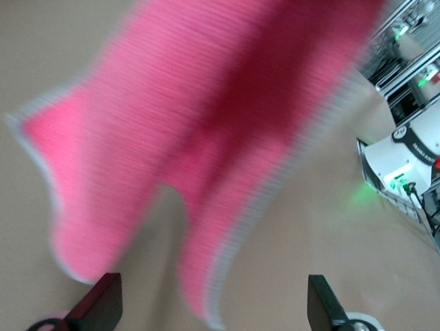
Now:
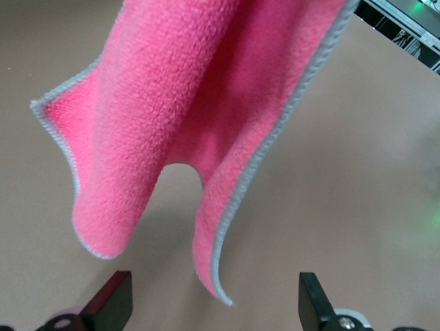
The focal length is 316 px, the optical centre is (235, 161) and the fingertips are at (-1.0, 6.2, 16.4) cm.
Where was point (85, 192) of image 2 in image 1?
[67, 211]
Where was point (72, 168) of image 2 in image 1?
[52, 185]
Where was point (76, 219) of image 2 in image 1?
[53, 239]
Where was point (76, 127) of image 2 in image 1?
[57, 144]
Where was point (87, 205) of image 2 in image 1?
[69, 224]
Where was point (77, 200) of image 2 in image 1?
[56, 219]
